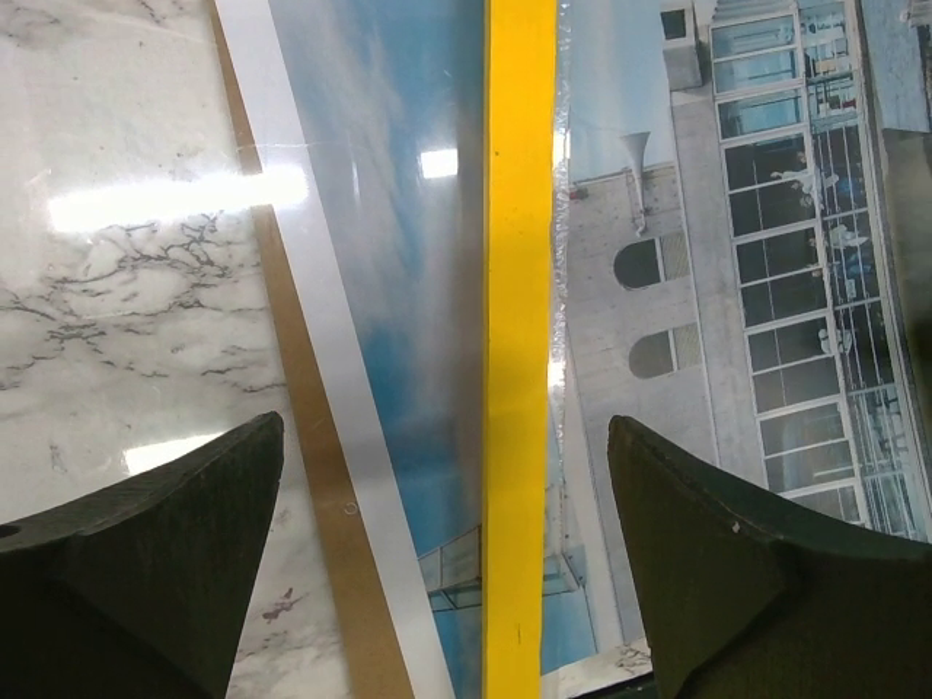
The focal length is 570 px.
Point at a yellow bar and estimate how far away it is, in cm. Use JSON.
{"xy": [519, 25], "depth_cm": 16.5}
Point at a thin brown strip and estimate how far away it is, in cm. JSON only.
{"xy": [370, 641], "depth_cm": 21.2}
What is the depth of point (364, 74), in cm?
17.8
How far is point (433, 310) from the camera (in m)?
0.197
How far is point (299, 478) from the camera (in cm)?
19.6
